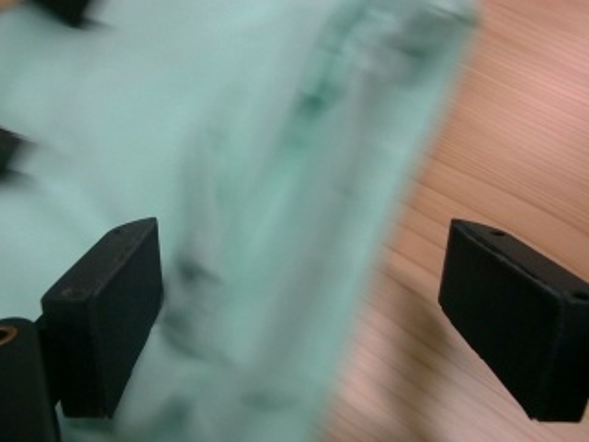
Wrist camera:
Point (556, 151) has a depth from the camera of one hundred forty-five millimetres.
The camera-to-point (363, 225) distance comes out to one hundred twenty-two millimetres.
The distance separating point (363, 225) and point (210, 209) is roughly forty-six millimetres.
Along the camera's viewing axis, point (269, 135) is one hundred thirty-five millimetres out.
